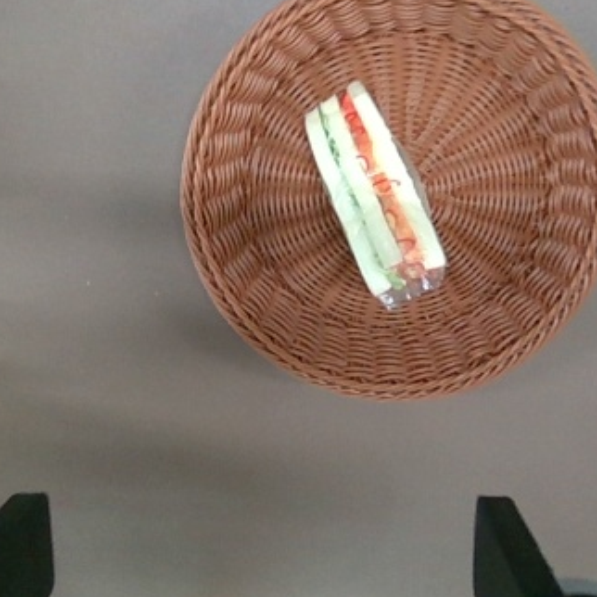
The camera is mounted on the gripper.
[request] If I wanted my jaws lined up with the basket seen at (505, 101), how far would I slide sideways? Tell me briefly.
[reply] Roughly 0.142 metres right.
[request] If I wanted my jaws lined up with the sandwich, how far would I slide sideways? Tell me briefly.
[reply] Roughly 0.046 metres right.
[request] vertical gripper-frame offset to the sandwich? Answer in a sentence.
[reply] I'd say 0.057 metres up.
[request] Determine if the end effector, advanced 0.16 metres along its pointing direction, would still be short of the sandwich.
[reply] yes
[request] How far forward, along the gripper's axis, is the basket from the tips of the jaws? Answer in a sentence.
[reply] It's 0.363 metres.
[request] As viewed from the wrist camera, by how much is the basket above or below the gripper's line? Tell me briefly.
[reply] 0.117 metres up in the wrist view.
